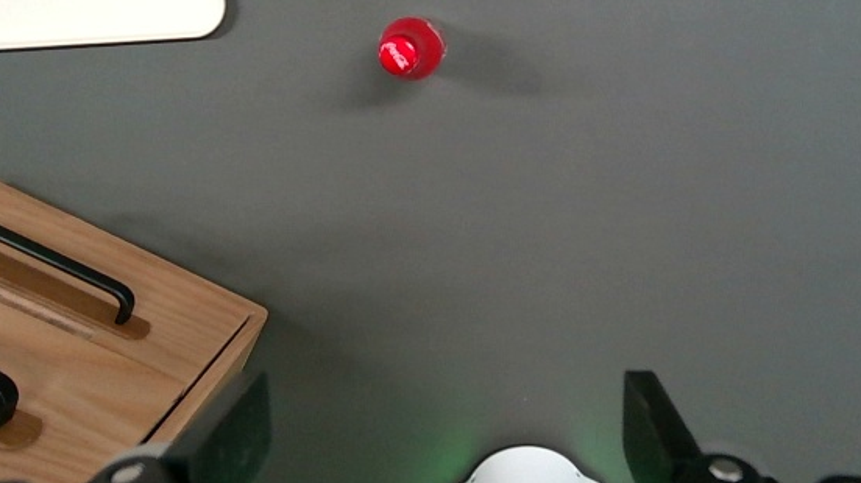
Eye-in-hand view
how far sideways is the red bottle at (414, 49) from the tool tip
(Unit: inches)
Approximately 1.5 in left.
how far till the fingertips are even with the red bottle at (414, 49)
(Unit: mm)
291 mm in the pointing direction.
